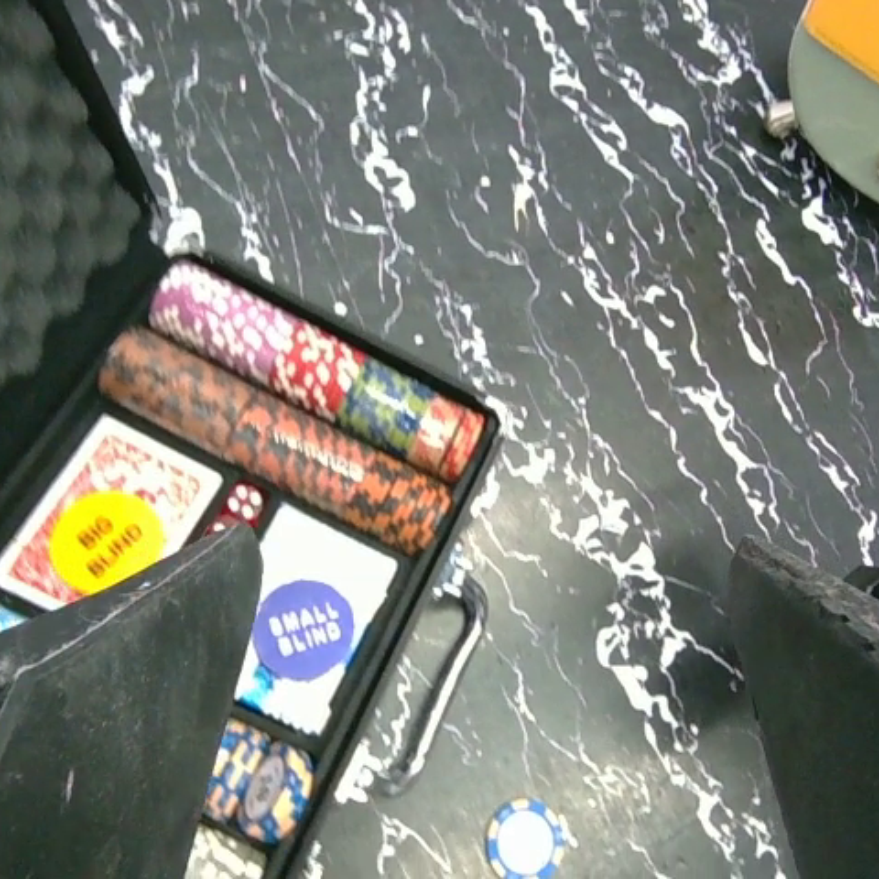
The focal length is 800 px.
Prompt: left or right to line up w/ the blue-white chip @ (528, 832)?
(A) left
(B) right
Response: B

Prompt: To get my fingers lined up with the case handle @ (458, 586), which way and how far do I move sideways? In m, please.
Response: Left by 0.019 m

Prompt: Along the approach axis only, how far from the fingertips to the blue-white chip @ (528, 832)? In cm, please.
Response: 2.4 cm

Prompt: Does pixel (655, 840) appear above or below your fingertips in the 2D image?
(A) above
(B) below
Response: B

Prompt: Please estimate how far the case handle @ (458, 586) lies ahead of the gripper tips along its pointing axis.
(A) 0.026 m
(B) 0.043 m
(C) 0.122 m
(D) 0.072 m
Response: C

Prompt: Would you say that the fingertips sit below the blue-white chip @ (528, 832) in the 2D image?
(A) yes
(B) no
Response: B

